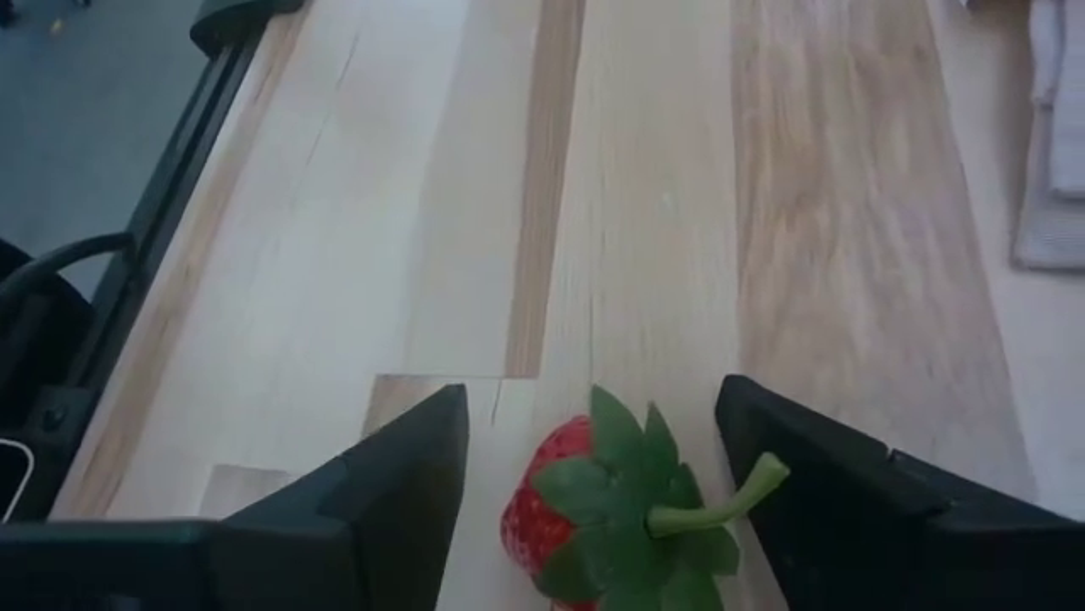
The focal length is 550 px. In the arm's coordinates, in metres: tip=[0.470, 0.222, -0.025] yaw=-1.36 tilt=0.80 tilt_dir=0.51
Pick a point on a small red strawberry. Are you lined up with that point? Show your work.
Small red strawberry: pixel (584, 520)
Spot straight below the gripper: (598, 402)
Gap right in the image ≈ -0.002 m
Gap up in the image ≈ -0.022 m
Image right, in the arm's axes = (cos(yaw), sin(yaw)) = (cos(-1.36), sin(-1.36)) = (0.209, -0.978)
Image up, in the arm's axes = (-sin(yaw), cos(yaw)) = (0.978, 0.209)
Move = gap right × image right + gap up × image up = -0.002 × (0.209, -0.978) + (-0.022) × (0.978, 0.209) = (-0.022, -0.003) m
New position = tip + move = (0.470, 0.222) + (-0.022, -0.003) = (0.448, 0.219) m
Distance to move = √((-0.022)² + (-0.003)²) = 0.022 m
Lined up (within 0.02 m)? 0.022 ≥ 0.02, so no
